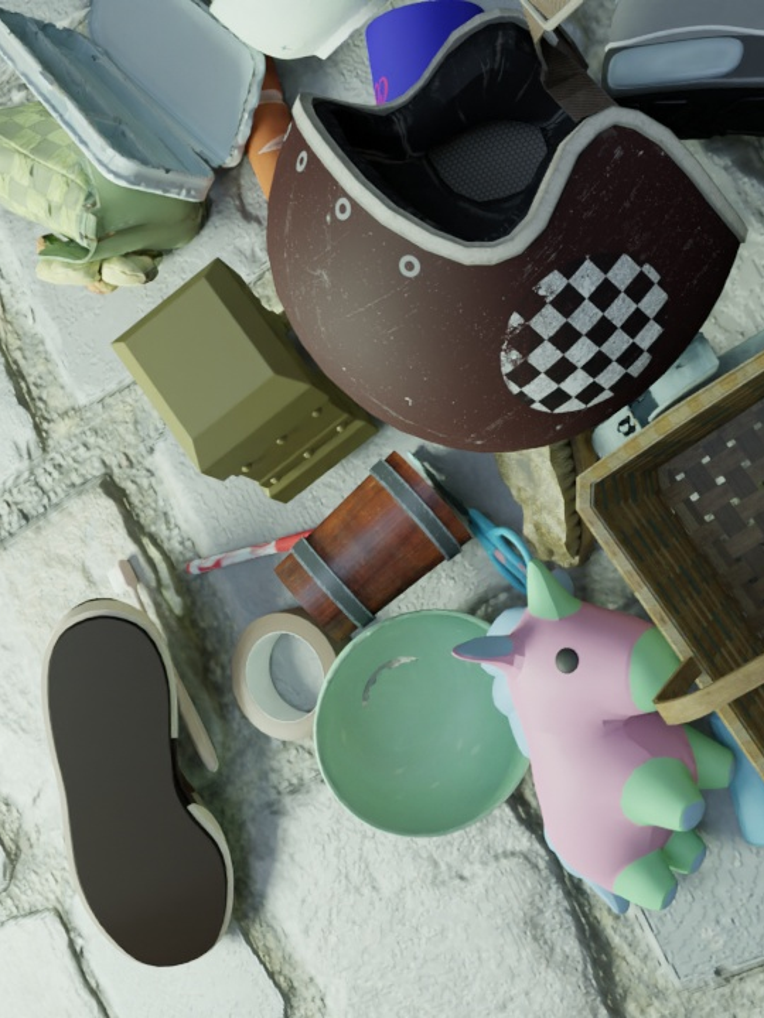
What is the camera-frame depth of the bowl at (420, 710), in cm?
86.6
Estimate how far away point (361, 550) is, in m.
0.835
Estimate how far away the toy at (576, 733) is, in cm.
80.7
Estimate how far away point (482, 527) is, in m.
0.873
